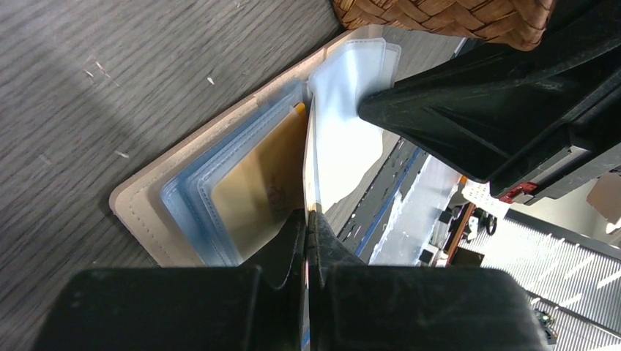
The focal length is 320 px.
From the camera, how far is the yellow-tan credit card at (256, 183)?

~13 centimeters

Tell me how far into the scene the spot at (85, 78) sits, measured from the camera.

~7 centimeters

camera distance: the spot at (346, 243) less than the spot at (308, 31)? (Y/N)

N

Check which of the spot at (198, 105) and the spot at (365, 159) is farther from the camera.

the spot at (365, 159)

Estimate how far from the lens the spot at (30, 330) is.

~8 centimeters

Compute the depth of the spot at (328, 123) in camera coordinates.

~16 centimeters

